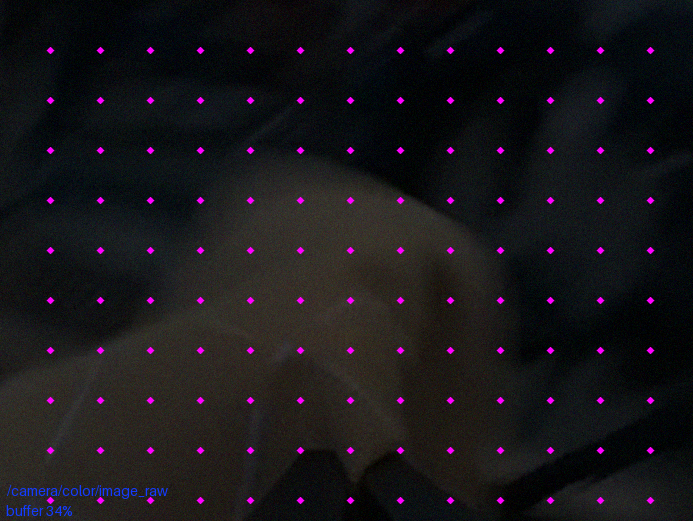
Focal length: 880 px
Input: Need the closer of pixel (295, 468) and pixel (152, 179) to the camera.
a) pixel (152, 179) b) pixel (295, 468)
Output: b
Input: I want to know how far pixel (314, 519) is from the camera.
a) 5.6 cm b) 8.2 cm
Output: b
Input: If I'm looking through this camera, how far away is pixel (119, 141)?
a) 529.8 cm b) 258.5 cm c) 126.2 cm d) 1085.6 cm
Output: c
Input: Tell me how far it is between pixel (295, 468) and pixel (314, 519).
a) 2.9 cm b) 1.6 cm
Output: b
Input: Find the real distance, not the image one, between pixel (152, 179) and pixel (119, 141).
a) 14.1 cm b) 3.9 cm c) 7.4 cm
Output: a
